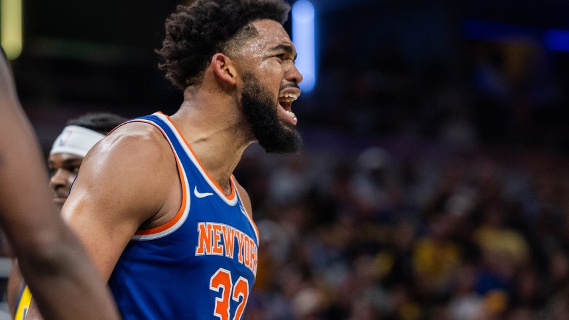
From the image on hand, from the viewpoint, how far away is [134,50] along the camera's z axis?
23250 mm

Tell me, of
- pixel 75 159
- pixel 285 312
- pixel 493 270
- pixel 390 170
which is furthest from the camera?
pixel 390 170

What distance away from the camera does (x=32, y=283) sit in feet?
8.09

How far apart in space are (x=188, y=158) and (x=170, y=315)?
684mm

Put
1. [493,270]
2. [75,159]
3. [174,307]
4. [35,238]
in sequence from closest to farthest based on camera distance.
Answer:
[35,238]
[174,307]
[75,159]
[493,270]

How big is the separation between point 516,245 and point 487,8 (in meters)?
11.6

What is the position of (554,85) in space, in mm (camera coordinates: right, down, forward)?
(5501, -1512, 28859)

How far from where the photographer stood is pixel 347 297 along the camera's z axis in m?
15.4

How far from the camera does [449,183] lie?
20562 mm

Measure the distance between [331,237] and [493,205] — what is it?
13.1 ft

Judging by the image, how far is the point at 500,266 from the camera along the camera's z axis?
17.5 meters

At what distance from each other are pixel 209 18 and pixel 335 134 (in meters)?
15.9

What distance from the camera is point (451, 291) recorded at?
16.8 m

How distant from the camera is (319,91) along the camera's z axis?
2433cm

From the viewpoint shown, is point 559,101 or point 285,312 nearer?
point 285,312

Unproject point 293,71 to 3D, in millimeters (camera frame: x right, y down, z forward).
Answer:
(39, -390, 6219)

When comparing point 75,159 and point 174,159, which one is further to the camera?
point 75,159

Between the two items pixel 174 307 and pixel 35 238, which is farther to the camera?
pixel 174 307

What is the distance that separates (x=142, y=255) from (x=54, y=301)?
2.63 meters

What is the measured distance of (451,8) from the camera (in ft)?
94.8

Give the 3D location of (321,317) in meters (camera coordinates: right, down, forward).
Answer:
(0.39, 1.64, 14.80)

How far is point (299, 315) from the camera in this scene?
14.3 m

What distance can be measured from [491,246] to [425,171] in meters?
4.79
